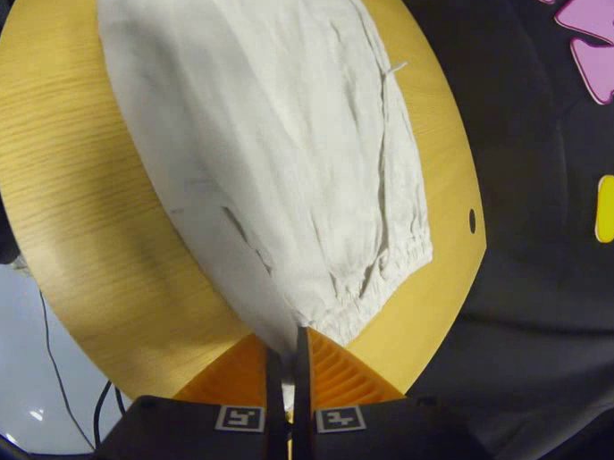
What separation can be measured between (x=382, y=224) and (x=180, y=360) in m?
0.191

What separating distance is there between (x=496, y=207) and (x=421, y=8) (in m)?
0.621

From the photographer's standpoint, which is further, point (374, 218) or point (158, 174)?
point (374, 218)

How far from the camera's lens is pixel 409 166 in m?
0.296

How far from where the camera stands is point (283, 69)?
0.172 metres

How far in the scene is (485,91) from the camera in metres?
0.505

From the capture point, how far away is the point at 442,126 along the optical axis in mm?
455

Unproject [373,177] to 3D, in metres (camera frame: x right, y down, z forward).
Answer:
(0.057, -0.050, 0.238)

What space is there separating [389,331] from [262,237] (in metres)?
0.208

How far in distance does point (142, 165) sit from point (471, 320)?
87.4 centimetres

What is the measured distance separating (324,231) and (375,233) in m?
0.060

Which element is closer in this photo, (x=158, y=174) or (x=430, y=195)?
(x=158, y=174)

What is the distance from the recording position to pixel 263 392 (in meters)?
0.084

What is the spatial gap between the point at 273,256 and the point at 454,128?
1.831 ft

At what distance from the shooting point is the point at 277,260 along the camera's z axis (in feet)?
0.517

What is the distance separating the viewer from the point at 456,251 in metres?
0.454

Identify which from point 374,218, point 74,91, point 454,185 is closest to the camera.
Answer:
point 74,91

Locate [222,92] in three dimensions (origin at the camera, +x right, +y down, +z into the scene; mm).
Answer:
(-44, -83, 132)

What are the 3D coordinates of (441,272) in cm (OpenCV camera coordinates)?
(20.2, 7.6, 39.7)

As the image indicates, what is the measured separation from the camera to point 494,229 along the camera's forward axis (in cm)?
65.6

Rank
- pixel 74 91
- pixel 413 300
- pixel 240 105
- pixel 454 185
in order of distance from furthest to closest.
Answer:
1. pixel 454 185
2. pixel 413 300
3. pixel 240 105
4. pixel 74 91

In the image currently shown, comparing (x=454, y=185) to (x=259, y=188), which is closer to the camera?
(x=259, y=188)

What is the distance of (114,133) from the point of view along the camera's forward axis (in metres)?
0.102
